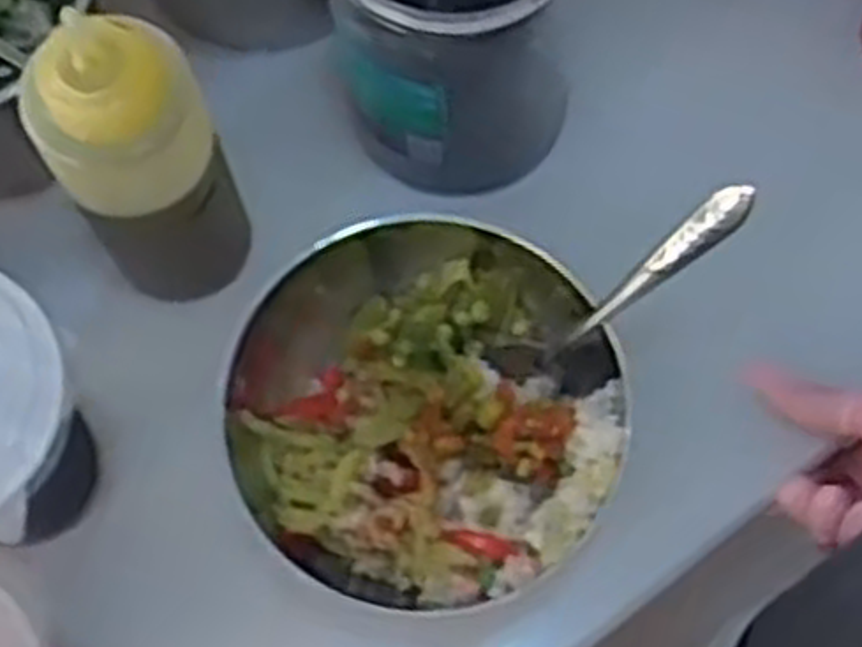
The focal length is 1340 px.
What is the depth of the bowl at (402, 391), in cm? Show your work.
Opposite edges: (221, 421), (630, 423)
Actual size ≈ 16.4 cm
Apparent size = sqrt((630 - 221)^2 + (423 - 421)^2) = 409 px
Distance from the camera = focal length * actual size / apparent size = 1340 * 16.4 / 409 = 53.7 cm
